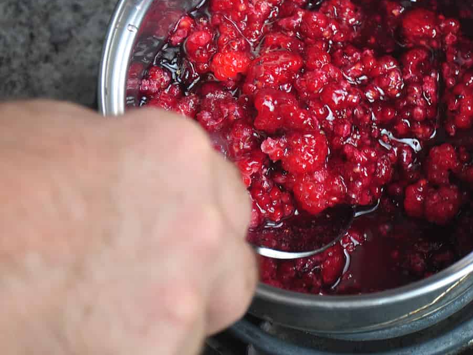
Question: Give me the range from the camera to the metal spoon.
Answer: 320 mm

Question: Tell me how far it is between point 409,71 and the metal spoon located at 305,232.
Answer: 65 mm

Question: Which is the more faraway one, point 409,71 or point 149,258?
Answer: point 409,71

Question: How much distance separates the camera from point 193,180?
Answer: 212 mm

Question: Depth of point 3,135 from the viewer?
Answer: 201 mm

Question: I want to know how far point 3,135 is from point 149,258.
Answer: 39 mm

